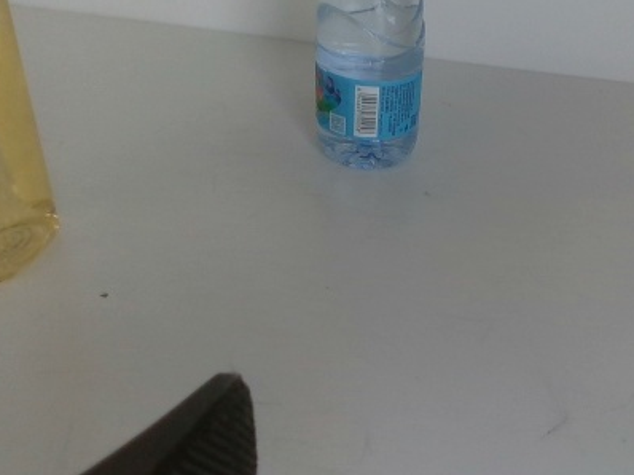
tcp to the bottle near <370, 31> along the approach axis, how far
0.31 m.

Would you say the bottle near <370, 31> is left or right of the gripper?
Left.

